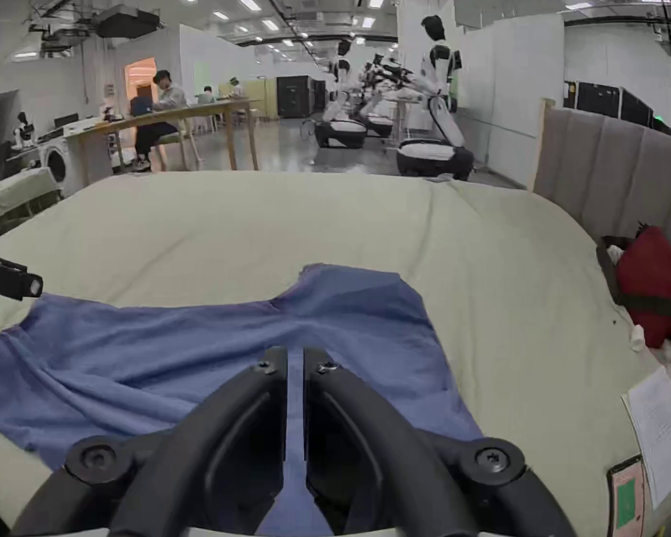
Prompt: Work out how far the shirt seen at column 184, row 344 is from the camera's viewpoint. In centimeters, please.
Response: 29.0 cm.

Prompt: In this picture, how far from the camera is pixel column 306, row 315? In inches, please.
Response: 13.6 in.

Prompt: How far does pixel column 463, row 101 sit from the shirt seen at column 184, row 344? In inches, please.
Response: 151.7 in.

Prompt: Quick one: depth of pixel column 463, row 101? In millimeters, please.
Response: 2843 mm.

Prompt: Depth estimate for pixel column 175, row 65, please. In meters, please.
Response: 4.479 m.

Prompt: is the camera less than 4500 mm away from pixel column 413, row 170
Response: Yes.

